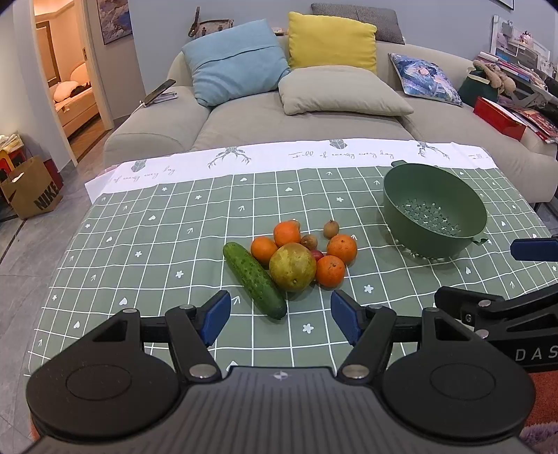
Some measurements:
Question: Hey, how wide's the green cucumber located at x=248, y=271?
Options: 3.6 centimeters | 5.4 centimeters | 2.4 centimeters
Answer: 3.6 centimeters

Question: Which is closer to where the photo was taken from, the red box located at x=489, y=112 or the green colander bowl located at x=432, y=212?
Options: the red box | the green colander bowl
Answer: the green colander bowl

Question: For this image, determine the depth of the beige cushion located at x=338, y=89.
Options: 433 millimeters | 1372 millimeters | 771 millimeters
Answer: 771 millimeters

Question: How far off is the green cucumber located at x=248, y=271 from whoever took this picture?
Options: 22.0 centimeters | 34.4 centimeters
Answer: 34.4 centimeters

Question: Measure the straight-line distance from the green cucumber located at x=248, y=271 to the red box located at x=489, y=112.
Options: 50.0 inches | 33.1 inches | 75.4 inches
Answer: 50.0 inches

